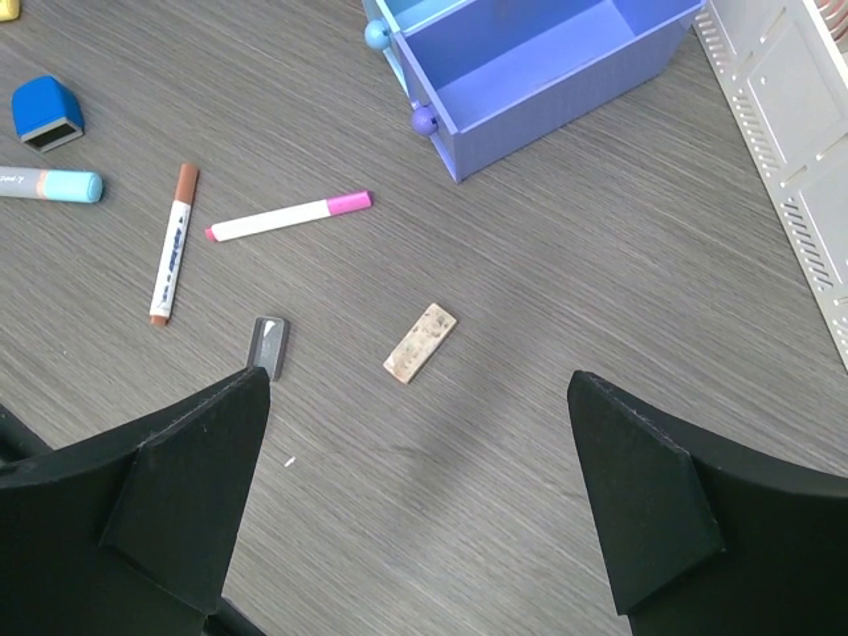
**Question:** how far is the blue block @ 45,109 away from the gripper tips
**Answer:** 423mm

